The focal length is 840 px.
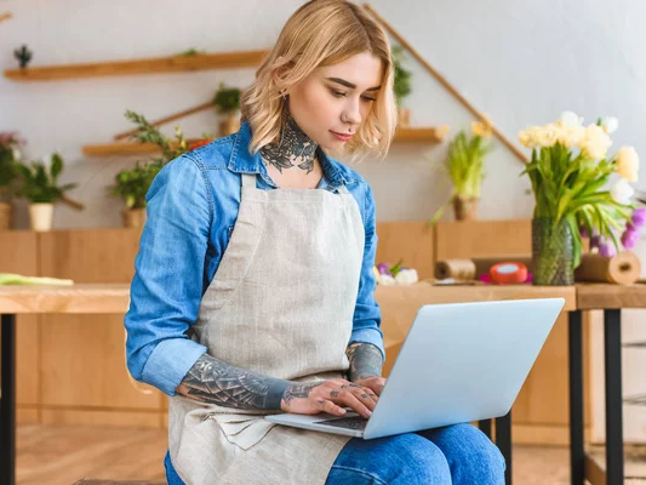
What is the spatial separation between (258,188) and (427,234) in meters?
3.06

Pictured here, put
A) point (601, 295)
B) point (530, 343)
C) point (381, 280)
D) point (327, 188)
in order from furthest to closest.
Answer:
point (381, 280) → point (601, 295) → point (327, 188) → point (530, 343)

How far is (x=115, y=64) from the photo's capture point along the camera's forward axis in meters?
5.08

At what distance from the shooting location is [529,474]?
367 cm

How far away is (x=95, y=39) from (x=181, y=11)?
593 millimetres

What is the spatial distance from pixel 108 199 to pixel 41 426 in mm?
1405

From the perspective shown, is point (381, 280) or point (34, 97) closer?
point (381, 280)

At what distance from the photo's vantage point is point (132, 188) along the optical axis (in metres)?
4.92

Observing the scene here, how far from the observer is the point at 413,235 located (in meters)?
4.44

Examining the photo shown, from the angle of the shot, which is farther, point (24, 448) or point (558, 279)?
point (24, 448)

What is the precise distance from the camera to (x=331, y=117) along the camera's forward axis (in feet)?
4.74

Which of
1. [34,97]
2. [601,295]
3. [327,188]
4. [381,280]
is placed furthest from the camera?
[34,97]

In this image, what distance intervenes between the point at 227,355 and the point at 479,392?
1.32ft

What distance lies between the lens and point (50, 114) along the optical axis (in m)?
5.30

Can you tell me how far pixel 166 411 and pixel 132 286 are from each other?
3.51m

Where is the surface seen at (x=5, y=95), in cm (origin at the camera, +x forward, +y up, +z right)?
(536, 94, -203)

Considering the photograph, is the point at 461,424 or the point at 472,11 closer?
the point at 461,424

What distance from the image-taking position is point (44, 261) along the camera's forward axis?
16.0 ft

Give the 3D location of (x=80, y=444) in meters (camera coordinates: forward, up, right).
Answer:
(4.29, -1.04, -1.24)

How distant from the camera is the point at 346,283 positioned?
141cm

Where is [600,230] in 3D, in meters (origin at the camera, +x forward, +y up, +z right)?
(2.73, 0.04, 0.91)

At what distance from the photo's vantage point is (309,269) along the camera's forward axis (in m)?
1.36

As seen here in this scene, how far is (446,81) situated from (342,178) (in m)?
3.33
